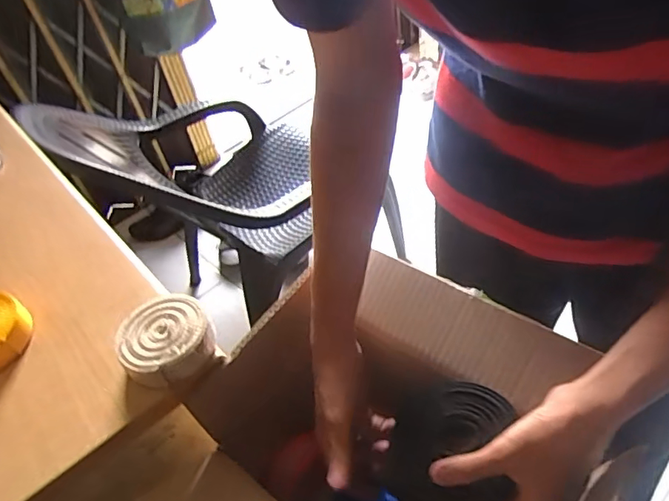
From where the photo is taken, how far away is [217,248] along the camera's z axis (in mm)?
1558

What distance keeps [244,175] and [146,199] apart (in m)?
0.673

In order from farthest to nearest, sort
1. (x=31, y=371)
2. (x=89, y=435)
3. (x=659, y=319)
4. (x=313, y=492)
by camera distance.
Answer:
(x=313, y=492) → (x=31, y=371) → (x=89, y=435) → (x=659, y=319)

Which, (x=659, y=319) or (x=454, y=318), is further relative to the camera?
(x=454, y=318)

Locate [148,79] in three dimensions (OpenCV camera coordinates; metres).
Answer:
(-0.614, -0.563, 1.703)

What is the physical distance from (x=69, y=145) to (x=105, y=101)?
71.4cm

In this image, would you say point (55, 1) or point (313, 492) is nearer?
point (313, 492)

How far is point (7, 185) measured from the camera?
2.233 ft

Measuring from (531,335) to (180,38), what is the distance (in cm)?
151.3

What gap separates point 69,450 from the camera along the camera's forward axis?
1.260 ft

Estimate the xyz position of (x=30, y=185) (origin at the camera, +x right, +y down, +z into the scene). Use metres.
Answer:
(-0.415, -0.087, 0.699)

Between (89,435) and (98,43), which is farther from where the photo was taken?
(98,43)

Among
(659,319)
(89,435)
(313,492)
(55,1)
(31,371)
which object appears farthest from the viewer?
(55,1)

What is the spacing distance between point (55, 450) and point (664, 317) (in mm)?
456

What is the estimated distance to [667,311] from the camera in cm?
32.1

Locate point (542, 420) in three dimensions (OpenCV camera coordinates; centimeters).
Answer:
(14.9, 12.2, 34.3)

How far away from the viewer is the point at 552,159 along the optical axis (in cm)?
41.4

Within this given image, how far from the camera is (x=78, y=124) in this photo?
1104 mm

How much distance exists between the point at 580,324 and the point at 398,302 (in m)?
0.190

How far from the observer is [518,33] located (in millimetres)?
240

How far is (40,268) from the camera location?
579mm

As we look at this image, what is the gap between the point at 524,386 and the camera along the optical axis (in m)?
0.441

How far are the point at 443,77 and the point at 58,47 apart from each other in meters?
1.418
